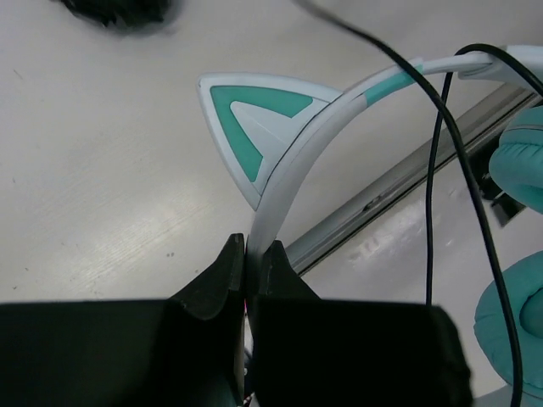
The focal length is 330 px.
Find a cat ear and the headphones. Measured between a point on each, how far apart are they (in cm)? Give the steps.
Cat ear: at (257, 114), depth ≈ 12.1 cm
Headphones: at (272, 123), depth ≈ 12.2 cm
Gap across the image ≈ 0.7 cm
Depth gap = 12.2 − 12.1 = 0.1 cm
Straight-line distance = √(gap across the image² + depth gap²) = √(0.7² + 0.1²) = 0.7 cm
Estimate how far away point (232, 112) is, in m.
0.122
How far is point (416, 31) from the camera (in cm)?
49.3
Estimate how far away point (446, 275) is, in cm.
48.4
